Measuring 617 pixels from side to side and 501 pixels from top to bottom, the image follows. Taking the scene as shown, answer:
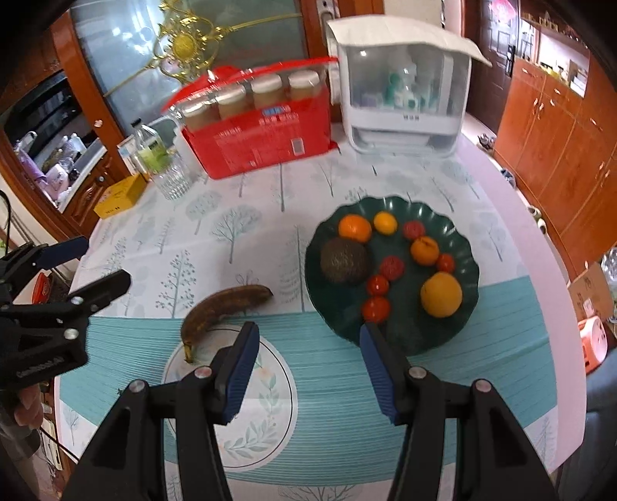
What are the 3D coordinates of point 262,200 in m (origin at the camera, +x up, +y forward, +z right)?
(0.119, 0.417, -0.086)

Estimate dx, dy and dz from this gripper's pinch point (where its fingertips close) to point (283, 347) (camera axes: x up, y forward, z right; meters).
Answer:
(-0.065, 0.149, -0.033)

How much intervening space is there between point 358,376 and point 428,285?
5.24 inches

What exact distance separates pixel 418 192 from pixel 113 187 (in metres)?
0.824

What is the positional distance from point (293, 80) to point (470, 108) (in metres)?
3.069

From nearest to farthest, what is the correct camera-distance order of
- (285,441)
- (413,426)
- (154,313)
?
(413,426)
(285,441)
(154,313)

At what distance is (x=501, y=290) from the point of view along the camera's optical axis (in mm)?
265

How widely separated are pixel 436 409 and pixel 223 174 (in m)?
0.527

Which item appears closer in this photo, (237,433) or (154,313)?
(237,433)

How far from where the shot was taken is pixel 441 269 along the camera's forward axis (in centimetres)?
27.9

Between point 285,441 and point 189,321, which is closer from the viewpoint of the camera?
point 285,441

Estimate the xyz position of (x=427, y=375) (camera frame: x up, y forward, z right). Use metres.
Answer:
(-0.040, 0.071, 0.043)

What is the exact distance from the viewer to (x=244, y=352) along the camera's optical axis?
0.093 meters

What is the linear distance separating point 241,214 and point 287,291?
0.603ft

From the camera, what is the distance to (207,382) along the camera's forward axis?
0.071m

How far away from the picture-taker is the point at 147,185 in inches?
21.49

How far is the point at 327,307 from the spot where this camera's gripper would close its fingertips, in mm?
149

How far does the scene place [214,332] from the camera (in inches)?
11.76

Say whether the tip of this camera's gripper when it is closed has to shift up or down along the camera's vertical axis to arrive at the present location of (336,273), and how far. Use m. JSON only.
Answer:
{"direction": "up", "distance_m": 0.027}

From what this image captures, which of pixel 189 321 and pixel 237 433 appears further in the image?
pixel 189 321

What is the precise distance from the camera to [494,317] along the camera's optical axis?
249 millimetres

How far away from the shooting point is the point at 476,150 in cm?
44.0

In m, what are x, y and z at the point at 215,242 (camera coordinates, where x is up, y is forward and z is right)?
(0.038, 0.381, -0.161)

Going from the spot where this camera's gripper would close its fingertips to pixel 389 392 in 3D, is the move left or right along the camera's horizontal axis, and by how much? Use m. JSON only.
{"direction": "right", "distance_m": 0.027}

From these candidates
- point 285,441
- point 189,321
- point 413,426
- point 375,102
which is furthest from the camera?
point 375,102

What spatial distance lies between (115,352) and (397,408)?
455 millimetres

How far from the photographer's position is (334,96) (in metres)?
0.452
